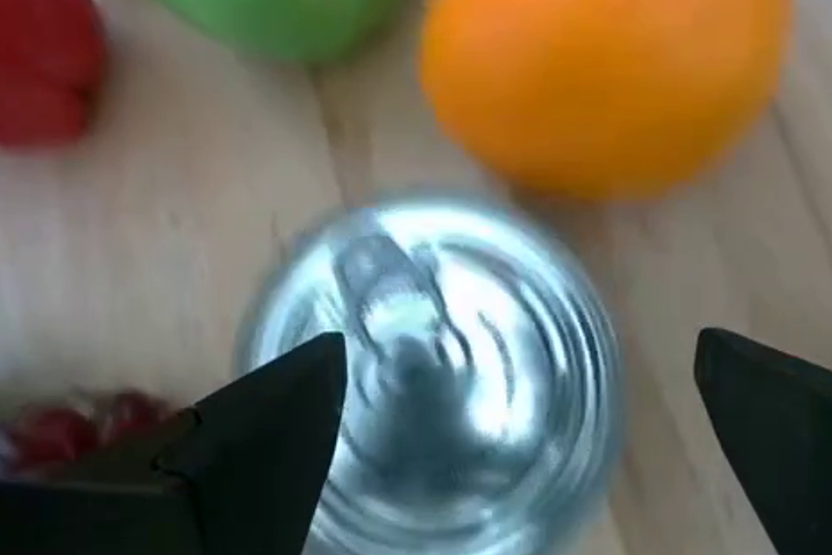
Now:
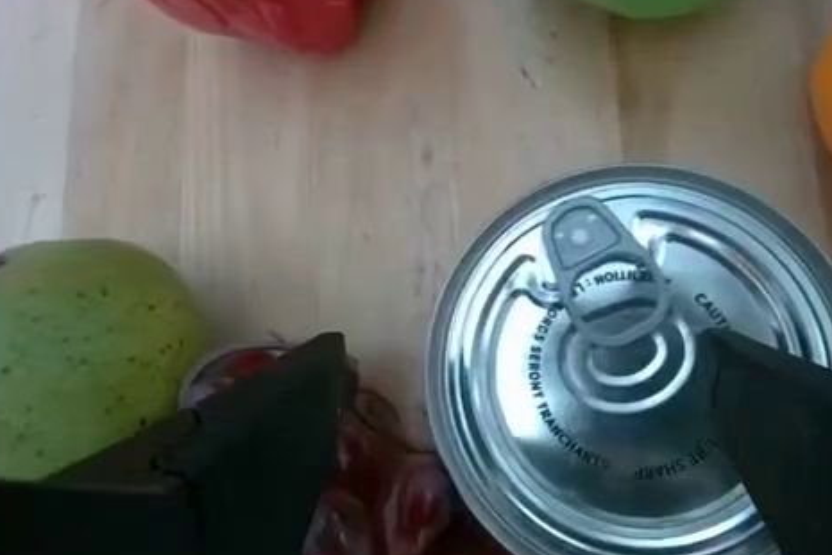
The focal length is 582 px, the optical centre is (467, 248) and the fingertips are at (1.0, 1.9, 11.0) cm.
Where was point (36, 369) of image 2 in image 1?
out of view
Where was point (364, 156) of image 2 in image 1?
[117, 233]
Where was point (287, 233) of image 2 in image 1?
[61, 320]
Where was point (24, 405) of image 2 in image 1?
out of view
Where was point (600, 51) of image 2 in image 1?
[303, 93]
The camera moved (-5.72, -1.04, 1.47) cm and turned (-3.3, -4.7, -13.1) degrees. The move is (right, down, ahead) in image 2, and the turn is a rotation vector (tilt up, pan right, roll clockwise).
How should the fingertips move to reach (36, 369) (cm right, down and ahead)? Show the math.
Same point in image 1: out of view, so can't triangulate
Depth by eye ≈ 11.3 cm
Right of the camera = (x - centre x) · depth / focal length = (36 - 467) · 11.3 / 582 = -8.4 cm
Down from the camera = (y - centre y) · depth / focal length = (369 - 248) · 11.3 / 582 = 2.3 cm
From the fingertips = (right, down, depth) - fingertips = (-8.4, 2.3, 11.3) - (1.0, 1.9, 11.0) = (-9.4, 0.4, 0.3) cm
Between the fingers? no
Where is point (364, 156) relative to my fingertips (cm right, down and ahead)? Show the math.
Same point in image 1: (117, 233)
Lens distortion: small
With the camera's turn undone = (117, 233) rotated by (3.3, 4.7, 13.1) degrees = (192, 130)
Disparity in x = 192 - 364 = -172 px
Pixels from centre = 192 - 467 = -275 px
Depth = (focal length · move right - pixels from centre · move ahead) / disparity = (582 · (-5.72) - (-275) · 1.47) / (-172) = (-3329.04 - (-404.25)) / (-172) = -2924.79 / (-172) = 17.0 cm
Right of the camera = (x - centre x) · depth / focal length = (364 - 467) · 17.0 / 582 = -3.0 cm
Down from the camera = (y - centre y) · depth / focal length = (156 - 248) · 17.0 / 582 = -2.7 cm
From the fingertips = (right, down, depth) - fingertips = (-3.0, -2.7, 17.0) - (1.0, 1.9, 11.0) = (-4.0, -4.6, 6.0) cm
Between the fingers? no
